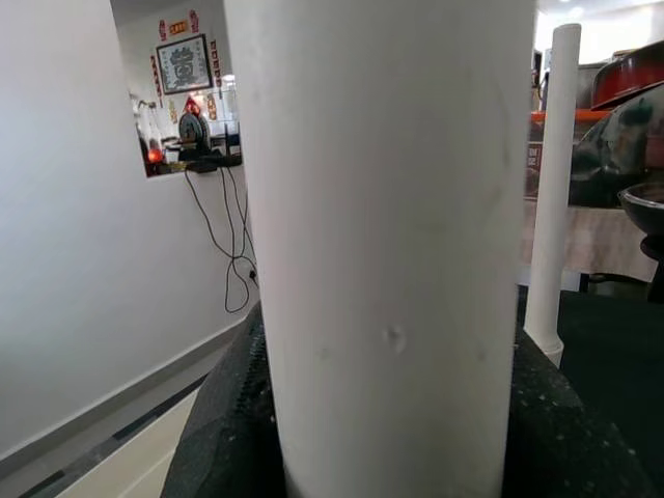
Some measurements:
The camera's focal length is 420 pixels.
pixel (497, 113) or pixel (229, 358) farther away: pixel (229, 358)
camera-to-pixel (414, 372) distance (cm): 6
camera range to pixel (497, 53) (cm): 5
range to pixel (440, 326) (cm): 6
pixel (406, 395) depth from viewpoint (cm): 6
